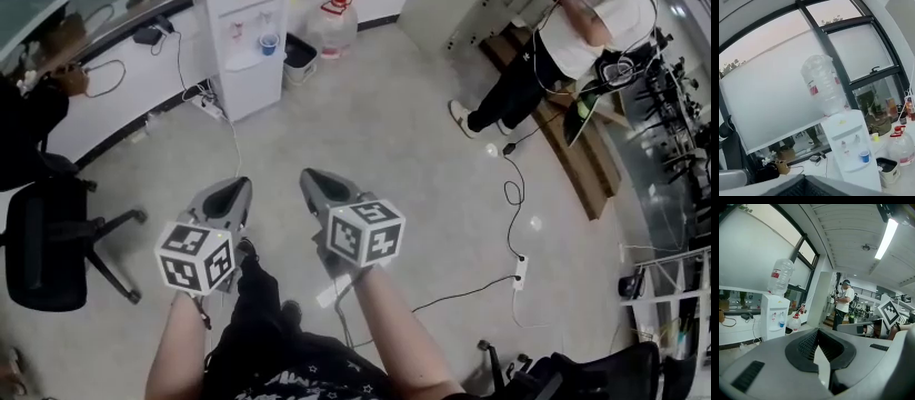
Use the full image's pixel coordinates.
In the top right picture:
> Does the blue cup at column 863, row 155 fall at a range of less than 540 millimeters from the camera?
No.
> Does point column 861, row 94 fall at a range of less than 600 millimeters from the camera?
No.
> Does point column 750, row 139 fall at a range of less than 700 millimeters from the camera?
No.
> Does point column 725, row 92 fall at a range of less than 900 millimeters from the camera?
No.
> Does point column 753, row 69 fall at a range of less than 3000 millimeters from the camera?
Yes.
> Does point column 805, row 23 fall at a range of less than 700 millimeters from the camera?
No.
